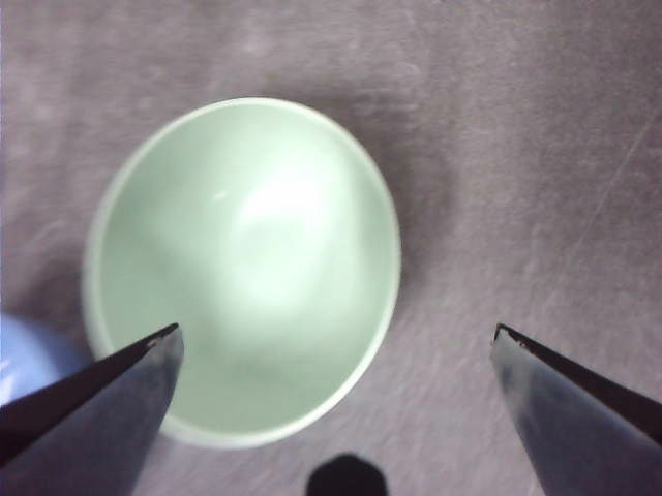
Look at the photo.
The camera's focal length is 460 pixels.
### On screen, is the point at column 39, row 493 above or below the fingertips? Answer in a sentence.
The point at column 39, row 493 appears below the fingertips in the picture.

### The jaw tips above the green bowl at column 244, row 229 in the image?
No.

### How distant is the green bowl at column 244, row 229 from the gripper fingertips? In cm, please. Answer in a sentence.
The green bowl at column 244, row 229 is located 12.8 cm from the end effector's fingertips.

